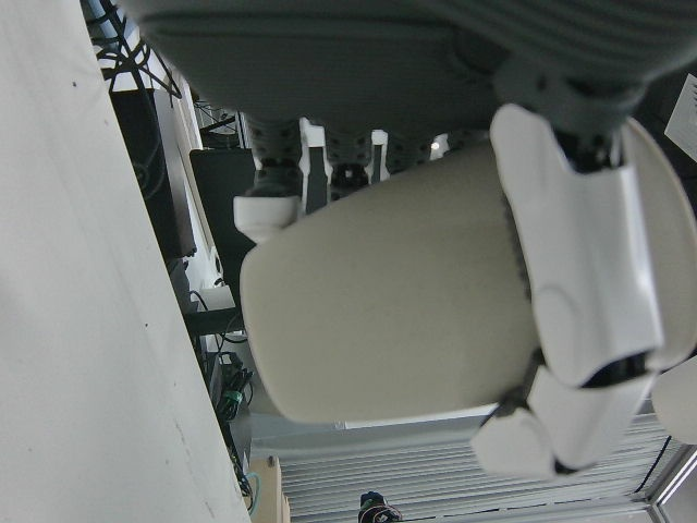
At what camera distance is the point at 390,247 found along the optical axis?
113 mm

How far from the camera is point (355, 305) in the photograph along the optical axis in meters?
0.11

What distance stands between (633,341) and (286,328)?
74mm

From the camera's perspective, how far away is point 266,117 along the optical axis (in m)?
0.10

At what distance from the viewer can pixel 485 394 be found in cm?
11.3

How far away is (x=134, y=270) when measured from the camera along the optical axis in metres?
0.50

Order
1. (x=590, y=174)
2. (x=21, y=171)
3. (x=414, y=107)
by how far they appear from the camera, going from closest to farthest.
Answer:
(x=590, y=174)
(x=414, y=107)
(x=21, y=171)

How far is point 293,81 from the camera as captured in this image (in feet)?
0.29

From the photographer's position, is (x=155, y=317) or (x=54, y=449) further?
(x=155, y=317)

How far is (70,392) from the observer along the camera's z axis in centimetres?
36.3

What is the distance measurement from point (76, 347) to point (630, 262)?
0.40 metres

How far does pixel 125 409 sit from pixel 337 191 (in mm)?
385

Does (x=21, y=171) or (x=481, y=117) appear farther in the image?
(x=21, y=171)

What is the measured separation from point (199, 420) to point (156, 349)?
19.9cm

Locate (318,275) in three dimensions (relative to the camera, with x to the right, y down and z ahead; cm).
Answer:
(-0.7, 0.4, 11.8)

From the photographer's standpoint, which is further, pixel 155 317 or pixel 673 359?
pixel 155 317

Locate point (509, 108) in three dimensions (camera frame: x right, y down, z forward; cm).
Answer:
(2.5, -2.4, 7.9)

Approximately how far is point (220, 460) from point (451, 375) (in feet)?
2.62

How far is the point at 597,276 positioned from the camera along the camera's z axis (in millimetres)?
74

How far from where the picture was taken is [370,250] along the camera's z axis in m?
0.12

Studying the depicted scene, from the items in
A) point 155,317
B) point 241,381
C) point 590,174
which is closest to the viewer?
point 590,174

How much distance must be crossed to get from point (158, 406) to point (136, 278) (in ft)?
0.48

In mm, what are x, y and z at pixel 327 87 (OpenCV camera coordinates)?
(-4, -30, 89)
